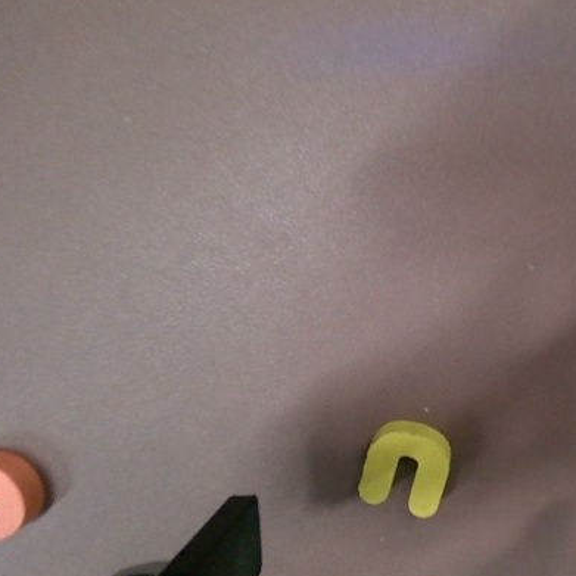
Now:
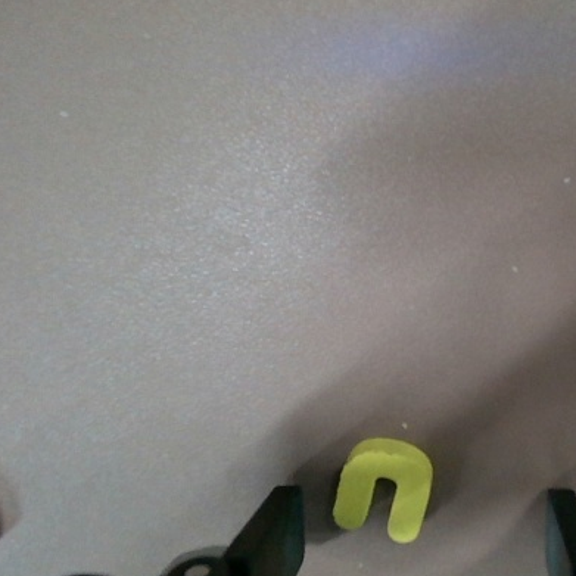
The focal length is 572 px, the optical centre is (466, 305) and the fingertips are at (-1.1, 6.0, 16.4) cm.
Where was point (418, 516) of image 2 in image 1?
[437, 493]
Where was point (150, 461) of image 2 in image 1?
[192, 437]
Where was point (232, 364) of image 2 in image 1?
[269, 349]
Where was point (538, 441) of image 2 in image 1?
[552, 425]
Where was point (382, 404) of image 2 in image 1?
[406, 389]
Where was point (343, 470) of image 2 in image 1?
[369, 449]
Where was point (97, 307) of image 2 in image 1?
[149, 294]
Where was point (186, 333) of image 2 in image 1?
[228, 320]
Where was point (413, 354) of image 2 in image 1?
[435, 343]
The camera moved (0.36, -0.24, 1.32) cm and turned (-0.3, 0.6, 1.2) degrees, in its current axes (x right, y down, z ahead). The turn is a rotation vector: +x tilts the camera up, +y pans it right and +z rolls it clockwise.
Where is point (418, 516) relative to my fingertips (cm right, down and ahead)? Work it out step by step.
In image 1: (437, 493)
Lens distortion: small
Corrected for the turn = (437, 493) rotated by (0.3, -0.6, -1.2) degrees = (435, 490)
Shift in y = 490 − 516 = -26 px
Pixels from centre = 490 − 305 = 185 px
Depth = (focal length × move down − pixels from centre × move ahead) / shift = (572 × (-0.24) − 185 × 1.32) / (-26) = (-137.28 − 244.2) / (-26) = -381.48 / (-26) = 14.7 cm
Right of the camera = (x − centre x) × depth / focal length = (418 − 466) × 14.7 / 572 = -1.2 cm
Down from the camera = (y − centre y) × depth / focal length = (516 − 305) × 14.7 / 572 = 5.4 cm
From the fingertips = (right, down, depth) − fingertips = (-1.2, 5.4, 14.7) − (-1.1, 6.0, 16.4) = (-0.1, -0.6, -1.7) cm
Between the fingers? yes
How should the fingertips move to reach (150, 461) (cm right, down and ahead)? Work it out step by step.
In image 1: (192, 437)
Lens distortion: small
Corrected for the turn = (192, 437) rotated by (0.3, -0.6, -1.2) degrees = (188, 440)
Shift in x = 188 − 150 = 38 px
Pixels from centre = 188 − 466 = -278 px
Depth = (focal length × move right − pixels from centre × move ahead) / shift = (572 × 0.36 − (-278) × 1.32) / 38 = (205.92 − (-366.96)) / 38 = 572.88 / 38 = 15.1 cm
Right of the camera = (x − centre x) × depth / focal length = (150 − 466) × 15.1 / 572 = -8.3 cm
Down from the camera = (y − centre y) × depth / focal length = (461 − 305) × 15.1 / 572 = 4.1 cm
From the fingertips = (right, down, depth) − fingertips = (-8.3, 4.1, 15.1) − (-1.1, 6.0, 16.4) = (-7.2, -1.9, -1.3) cm
Between the fingers? no
